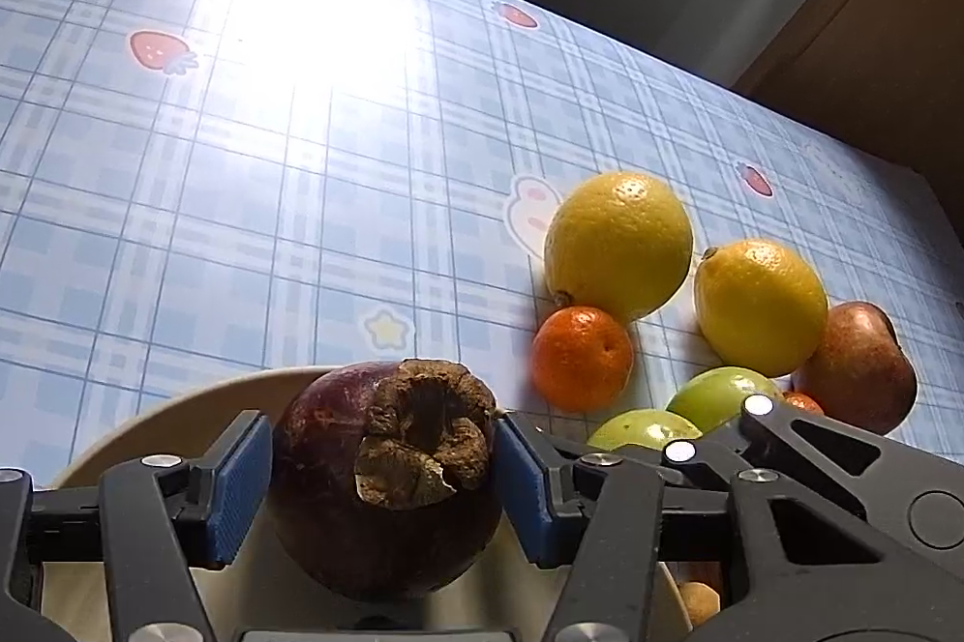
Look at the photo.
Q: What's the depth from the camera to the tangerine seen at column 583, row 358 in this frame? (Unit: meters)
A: about 0.229 m
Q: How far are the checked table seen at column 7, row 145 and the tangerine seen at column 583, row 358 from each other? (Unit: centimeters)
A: about 20.7 cm
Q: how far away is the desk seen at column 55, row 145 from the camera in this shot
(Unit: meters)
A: about 0.231 m
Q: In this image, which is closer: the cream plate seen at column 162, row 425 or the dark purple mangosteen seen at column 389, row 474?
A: the dark purple mangosteen
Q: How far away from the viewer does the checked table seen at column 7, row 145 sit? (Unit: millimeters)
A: about 223 mm
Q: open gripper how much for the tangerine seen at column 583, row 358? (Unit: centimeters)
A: about 3.6 cm
